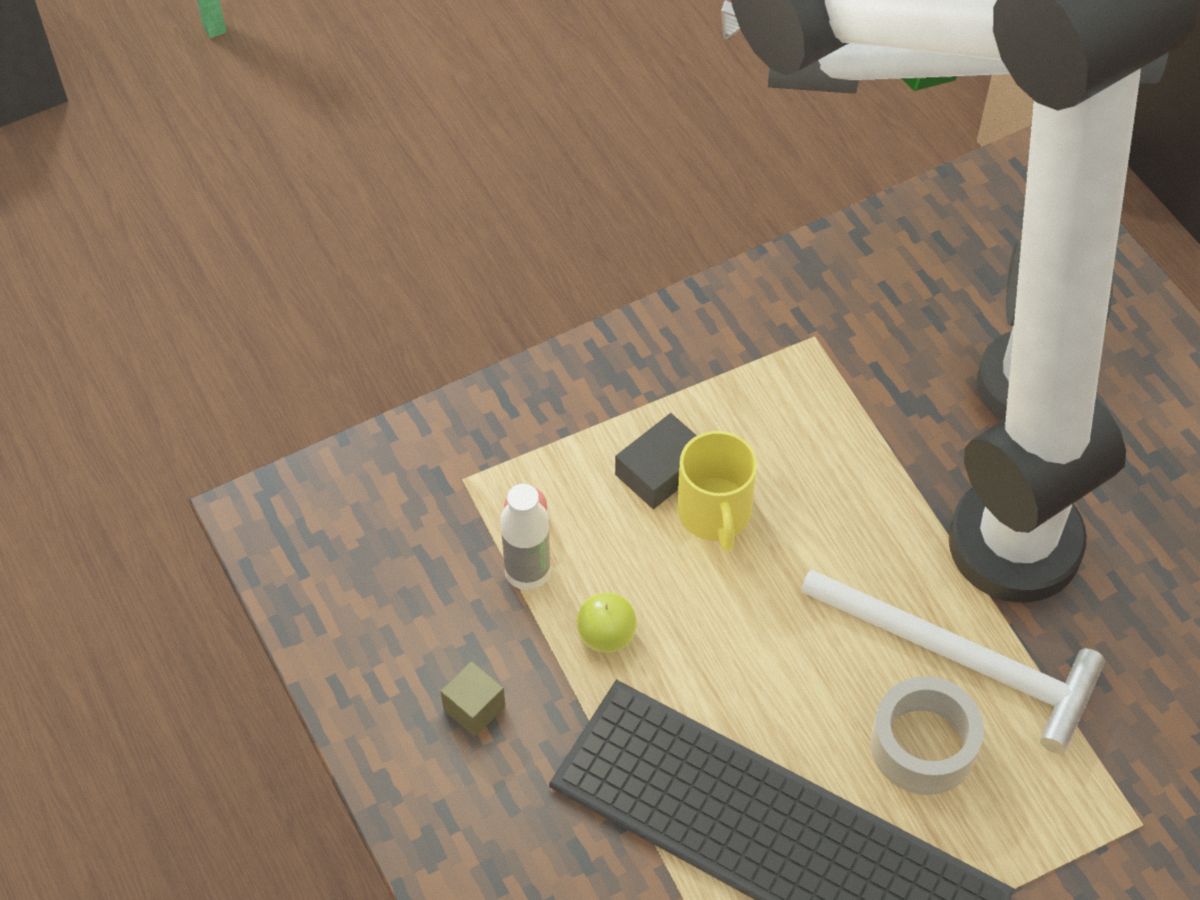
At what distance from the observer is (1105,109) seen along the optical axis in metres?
1.571

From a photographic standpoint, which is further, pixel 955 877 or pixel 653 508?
pixel 653 508

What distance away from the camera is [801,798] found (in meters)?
1.928

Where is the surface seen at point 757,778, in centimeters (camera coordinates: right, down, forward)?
(15.3, 31.8, 193.9)

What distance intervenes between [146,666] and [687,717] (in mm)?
1125

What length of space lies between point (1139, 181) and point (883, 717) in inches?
65.49

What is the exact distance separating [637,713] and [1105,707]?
46.9 cm

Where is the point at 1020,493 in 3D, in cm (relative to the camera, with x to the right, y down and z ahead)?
(40.1, 4.2, 190.9)

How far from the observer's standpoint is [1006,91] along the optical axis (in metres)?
3.205

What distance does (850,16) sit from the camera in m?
1.677

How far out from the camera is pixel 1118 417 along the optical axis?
2.190 m

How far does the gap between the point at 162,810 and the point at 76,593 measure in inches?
14.72

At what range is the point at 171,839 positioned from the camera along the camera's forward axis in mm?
2693

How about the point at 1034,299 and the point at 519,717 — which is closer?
the point at 1034,299

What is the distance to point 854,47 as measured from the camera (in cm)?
205.1

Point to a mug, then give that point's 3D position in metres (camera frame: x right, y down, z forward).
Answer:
[716,474], at (0.124, 0.026, 2.135)

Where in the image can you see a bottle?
(525,539)

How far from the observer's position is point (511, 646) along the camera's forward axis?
80.31 inches

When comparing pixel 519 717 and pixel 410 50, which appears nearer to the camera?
pixel 519 717
